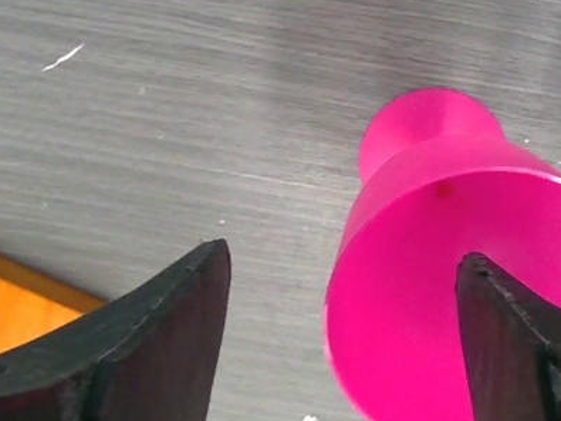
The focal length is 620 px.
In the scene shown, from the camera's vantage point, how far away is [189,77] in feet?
1.023

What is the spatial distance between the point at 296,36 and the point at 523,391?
0.785 feet

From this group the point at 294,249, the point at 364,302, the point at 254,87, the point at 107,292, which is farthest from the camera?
the point at 107,292

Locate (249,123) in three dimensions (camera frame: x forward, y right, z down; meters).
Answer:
(0.315, -0.015, -0.045)

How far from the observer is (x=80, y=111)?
0.326m

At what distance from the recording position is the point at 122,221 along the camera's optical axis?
34.3 cm

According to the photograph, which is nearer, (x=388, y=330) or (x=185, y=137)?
(x=388, y=330)

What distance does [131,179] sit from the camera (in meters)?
0.335

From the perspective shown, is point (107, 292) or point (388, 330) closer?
point (388, 330)

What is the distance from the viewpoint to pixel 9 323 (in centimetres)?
35.0

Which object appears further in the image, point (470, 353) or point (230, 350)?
point (230, 350)

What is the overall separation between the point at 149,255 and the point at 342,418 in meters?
0.147

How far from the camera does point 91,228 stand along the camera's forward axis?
0.347m

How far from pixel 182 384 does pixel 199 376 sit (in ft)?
0.042

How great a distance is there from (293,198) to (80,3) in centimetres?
14.2

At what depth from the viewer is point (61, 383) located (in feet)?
0.231

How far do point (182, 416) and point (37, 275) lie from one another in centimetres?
26.9

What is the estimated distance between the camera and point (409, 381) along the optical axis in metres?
0.180

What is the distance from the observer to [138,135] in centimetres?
32.6

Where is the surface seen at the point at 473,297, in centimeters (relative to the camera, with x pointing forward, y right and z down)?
(12.4, 4.0, 1.8)

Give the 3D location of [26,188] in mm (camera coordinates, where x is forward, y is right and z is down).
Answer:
(345, -134, -12)

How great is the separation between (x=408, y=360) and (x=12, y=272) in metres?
0.246

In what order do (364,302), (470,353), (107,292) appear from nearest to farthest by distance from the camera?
(470,353) → (364,302) → (107,292)
